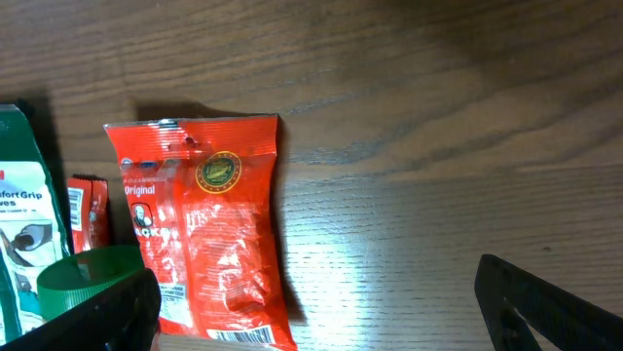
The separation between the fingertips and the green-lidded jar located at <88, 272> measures 188 millimeters.
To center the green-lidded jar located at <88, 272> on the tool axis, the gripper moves 148 millimeters left and 75 millimeters down.
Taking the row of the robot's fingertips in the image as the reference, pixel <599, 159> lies above it.
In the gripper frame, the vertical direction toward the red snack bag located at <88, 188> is down.
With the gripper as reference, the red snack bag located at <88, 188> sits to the left.
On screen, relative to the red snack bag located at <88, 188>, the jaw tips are lower.
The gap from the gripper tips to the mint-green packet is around 268 millimeters.
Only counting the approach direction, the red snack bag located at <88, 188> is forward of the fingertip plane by 141 millimeters.
